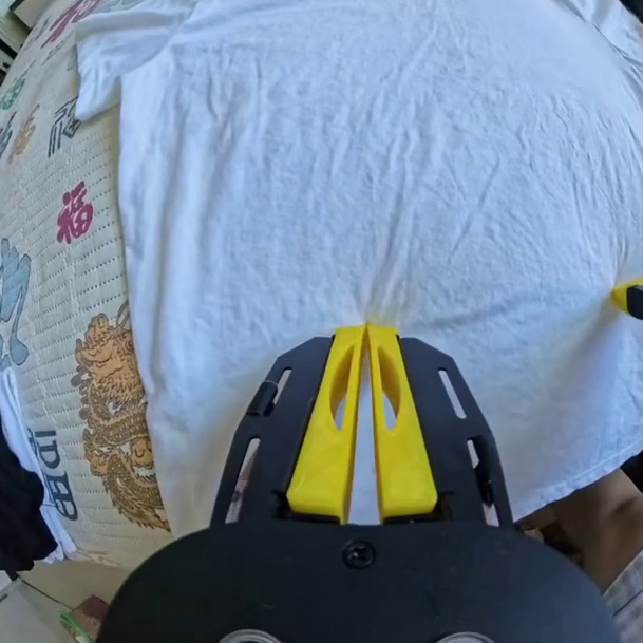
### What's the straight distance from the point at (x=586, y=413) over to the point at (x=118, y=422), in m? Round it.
About 0.35 metres apart.

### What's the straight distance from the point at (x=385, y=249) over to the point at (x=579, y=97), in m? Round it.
About 0.24 metres apart.

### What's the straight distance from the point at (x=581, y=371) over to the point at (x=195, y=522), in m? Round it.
About 0.29 metres apart.

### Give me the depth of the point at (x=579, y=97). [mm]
It's roughly 145 millimetres from the lens.

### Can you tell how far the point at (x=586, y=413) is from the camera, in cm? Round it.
About 15 centimetres from the camera.

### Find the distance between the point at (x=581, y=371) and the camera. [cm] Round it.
The depth is 15 centimetres.

